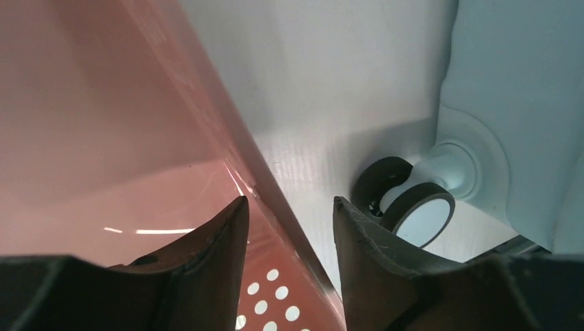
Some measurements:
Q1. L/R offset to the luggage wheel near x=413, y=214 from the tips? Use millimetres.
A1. 77 mm right.

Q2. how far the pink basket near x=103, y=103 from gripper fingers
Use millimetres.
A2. About 100 mm.

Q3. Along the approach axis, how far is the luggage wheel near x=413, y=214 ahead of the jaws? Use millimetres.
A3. About 13 mm.

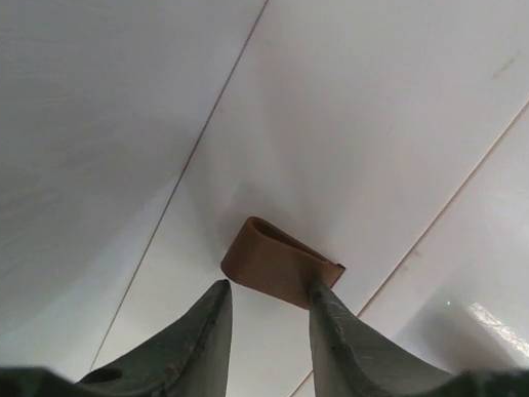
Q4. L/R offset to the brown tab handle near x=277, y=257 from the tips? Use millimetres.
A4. 3 mm right.

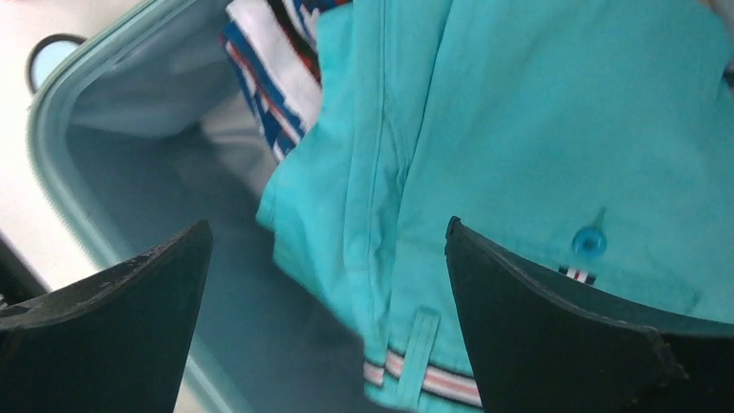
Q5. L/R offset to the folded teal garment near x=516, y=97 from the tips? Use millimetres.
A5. 90 mm right.

